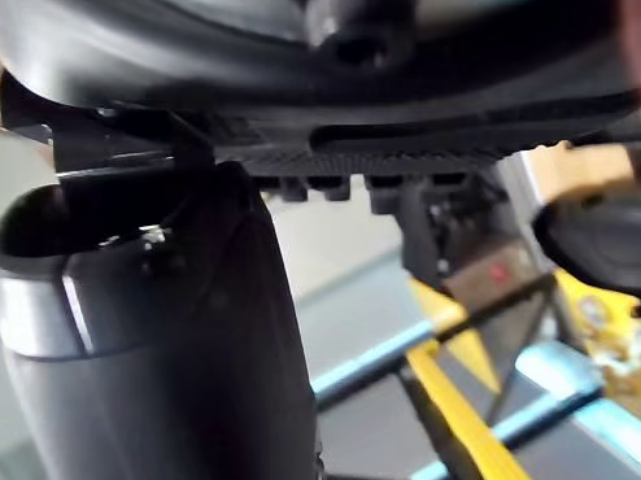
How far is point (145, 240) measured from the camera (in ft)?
0.181

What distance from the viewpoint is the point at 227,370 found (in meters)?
0.062

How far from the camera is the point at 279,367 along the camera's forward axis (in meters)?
0.074

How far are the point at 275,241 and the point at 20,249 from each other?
41 millimetres

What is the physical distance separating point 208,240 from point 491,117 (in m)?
0.051

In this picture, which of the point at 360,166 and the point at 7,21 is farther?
the point at 360,166

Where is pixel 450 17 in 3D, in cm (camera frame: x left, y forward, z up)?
(-1.7, 5.1, 2.8)

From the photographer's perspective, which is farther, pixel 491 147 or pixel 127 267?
pixel 491 147

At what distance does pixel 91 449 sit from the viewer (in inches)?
2.32

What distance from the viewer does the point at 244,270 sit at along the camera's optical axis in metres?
0.067

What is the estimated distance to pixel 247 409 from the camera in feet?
0.215

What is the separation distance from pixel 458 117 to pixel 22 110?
2.76 inches

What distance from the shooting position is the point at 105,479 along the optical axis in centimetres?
6.1

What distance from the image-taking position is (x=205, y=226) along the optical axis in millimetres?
62

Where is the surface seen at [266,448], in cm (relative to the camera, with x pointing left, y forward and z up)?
(1.0, 7.0, -3.7)

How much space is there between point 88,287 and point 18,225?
24 millimetres

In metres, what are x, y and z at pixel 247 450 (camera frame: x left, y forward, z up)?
(0.012, 0.066, -0.035)

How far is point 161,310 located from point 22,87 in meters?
0.042

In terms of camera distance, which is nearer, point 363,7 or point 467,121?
point 363,7

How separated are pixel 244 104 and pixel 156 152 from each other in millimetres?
17

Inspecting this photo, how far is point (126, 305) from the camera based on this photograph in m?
0.053
